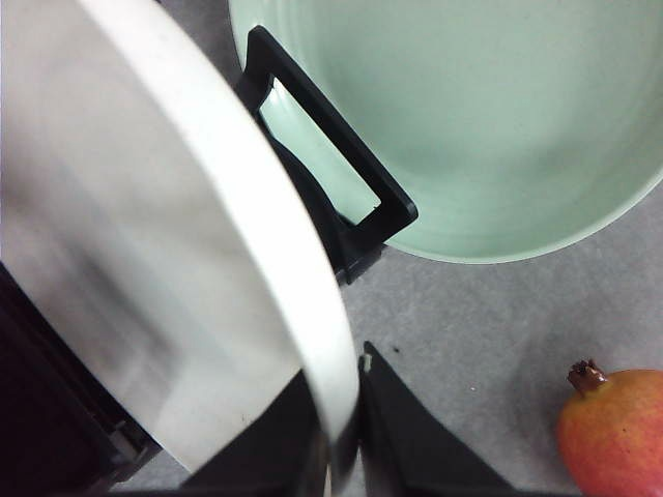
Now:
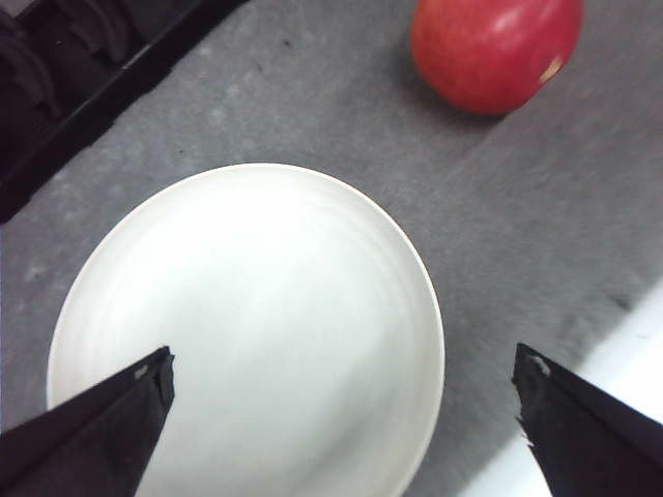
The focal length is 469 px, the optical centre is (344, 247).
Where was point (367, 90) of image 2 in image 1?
[484, 430]
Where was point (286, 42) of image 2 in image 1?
[396, 350]
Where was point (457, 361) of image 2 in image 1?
out of view
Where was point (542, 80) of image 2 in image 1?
out of view
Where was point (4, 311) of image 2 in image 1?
out of view
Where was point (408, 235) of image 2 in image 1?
out of view
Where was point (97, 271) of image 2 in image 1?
out of view
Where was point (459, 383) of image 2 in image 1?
out of view
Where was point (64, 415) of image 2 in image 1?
on the gripper
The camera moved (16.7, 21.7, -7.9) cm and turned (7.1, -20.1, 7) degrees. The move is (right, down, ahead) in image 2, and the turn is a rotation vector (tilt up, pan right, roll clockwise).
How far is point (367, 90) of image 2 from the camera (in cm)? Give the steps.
Match in image 1: (484, 430)
Lens distortion: small
Corrected for the turn = (484, 430) rotated by (-7.1, 20.1, -7) degrees = (746, 514)
Disparity in y = 514 - 90 = 424 px
Pixels from centre = 514 - 247 = 267 px
Depth = (focal length * move down - pixels from centre * move ahead) / disparity = (469 * 21.7 - 267 * (-7.9)) / 424 = (10177.3 - (-2109.3)) / 424 = 12286.6 / 424 = 29.0 cm
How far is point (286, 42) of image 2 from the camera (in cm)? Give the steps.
Match in image 1: (396, 350)
Lens distortion: small
Corrected for the turn = (396, 350) rotated by (-7.1, 20.1, -7) degrees = (602, 410)
Disparity in y = 410 - 42 = 368 px
Pixels from centre = 410 - 247 = 163 px
Depth = (focal length * move down - pixels from centre * move ahead) / disparity = (469 * 21.7 - 163 * (-7.9)) / 368 = (10177.3 - (-1287.7)) / 368 = 11465 / 368 = 31.2 cm
